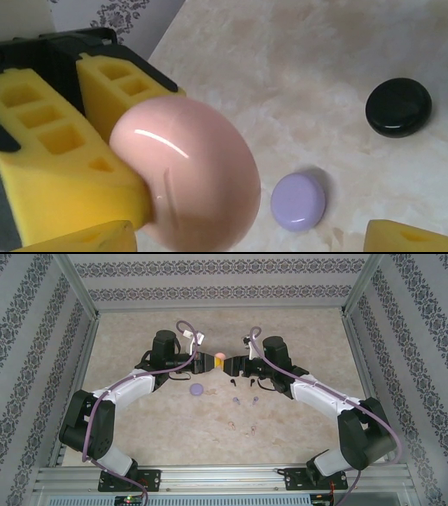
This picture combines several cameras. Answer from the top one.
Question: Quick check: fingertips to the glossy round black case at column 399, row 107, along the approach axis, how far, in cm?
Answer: 16.2cm

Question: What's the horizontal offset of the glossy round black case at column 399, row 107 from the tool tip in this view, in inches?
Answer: 4.5in right

